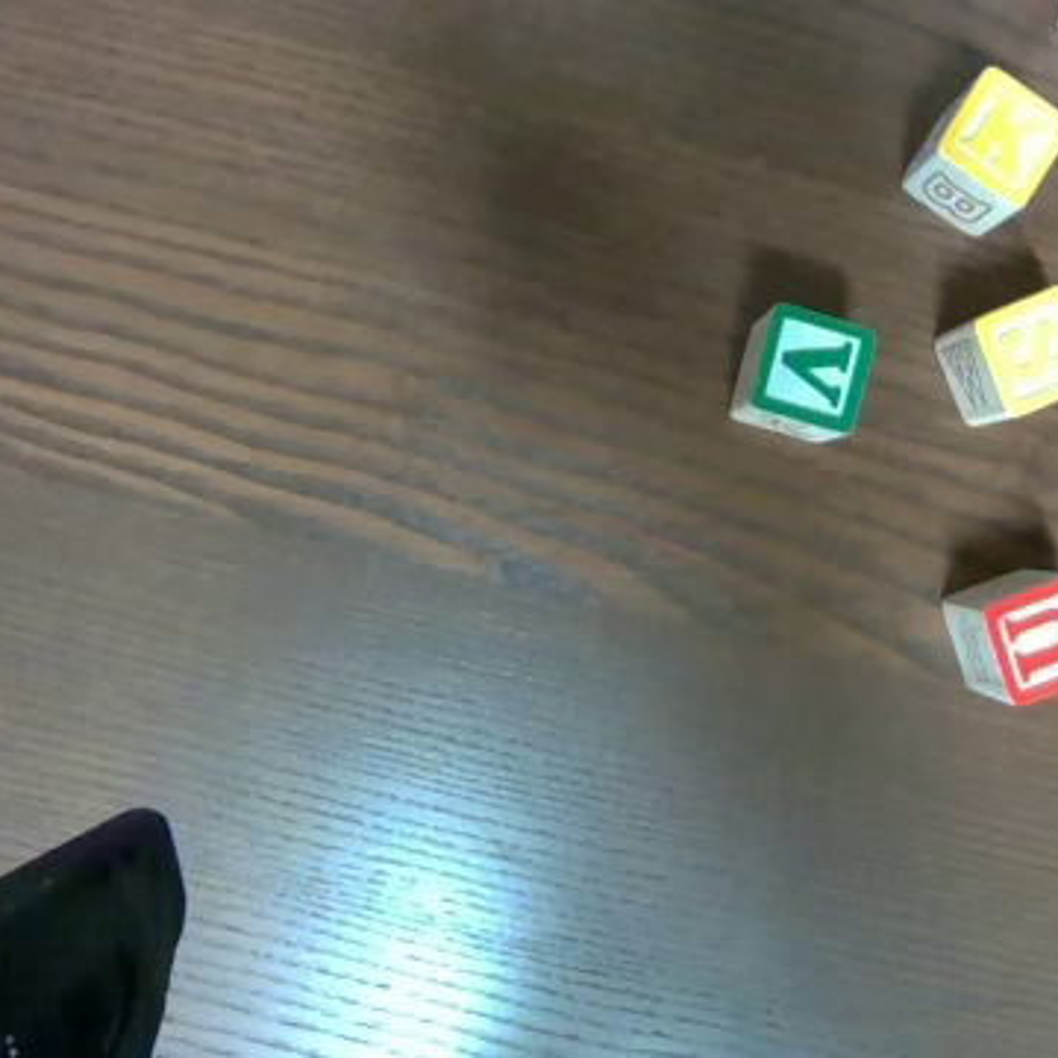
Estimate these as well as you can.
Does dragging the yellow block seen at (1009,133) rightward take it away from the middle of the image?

yes

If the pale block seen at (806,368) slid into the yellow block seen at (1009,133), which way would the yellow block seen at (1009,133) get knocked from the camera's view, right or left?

right

